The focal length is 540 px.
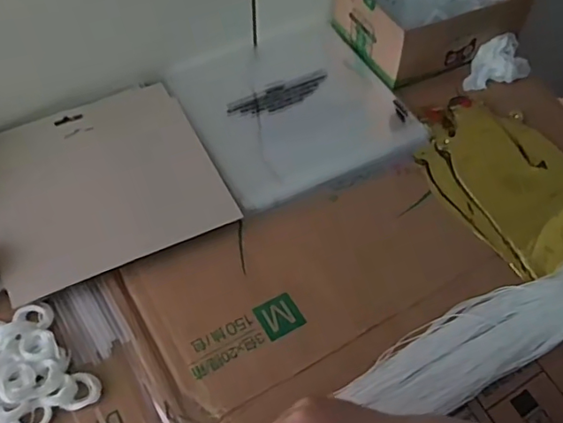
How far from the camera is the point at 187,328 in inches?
17.31

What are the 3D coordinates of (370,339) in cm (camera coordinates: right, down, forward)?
(7.4, 10.6, 43.5)

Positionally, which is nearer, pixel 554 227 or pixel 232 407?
pixel 232 407

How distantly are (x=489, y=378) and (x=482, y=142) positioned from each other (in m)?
0.247

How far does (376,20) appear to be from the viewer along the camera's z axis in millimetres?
579

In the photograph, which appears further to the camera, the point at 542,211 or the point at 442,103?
the point at 442,103

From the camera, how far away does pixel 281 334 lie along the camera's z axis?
0.438 m

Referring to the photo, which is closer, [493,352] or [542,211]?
[493,352]

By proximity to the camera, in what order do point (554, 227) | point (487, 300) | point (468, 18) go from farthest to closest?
point (468, 18) → point (554, 227) → point (487, 300)

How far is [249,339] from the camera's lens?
1.425 feet

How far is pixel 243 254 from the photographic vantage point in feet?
1.584

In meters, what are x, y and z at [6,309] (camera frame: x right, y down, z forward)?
(-0.215, 0.079, 0.441)

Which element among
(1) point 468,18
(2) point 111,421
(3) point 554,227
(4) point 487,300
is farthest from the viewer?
(1) point 468,18

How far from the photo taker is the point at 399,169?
0.537m

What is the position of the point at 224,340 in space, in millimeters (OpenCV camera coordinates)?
(-45, 104, 434)

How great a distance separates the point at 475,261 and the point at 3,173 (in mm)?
432

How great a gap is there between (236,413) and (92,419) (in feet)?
0.345

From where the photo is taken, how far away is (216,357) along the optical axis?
42.6 centimetres

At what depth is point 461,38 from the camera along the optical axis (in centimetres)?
60.2

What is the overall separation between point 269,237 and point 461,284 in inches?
6.99

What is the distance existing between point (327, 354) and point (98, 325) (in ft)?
0.603

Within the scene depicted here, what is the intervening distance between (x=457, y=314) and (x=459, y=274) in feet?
0.154

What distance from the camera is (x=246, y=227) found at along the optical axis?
0.496m
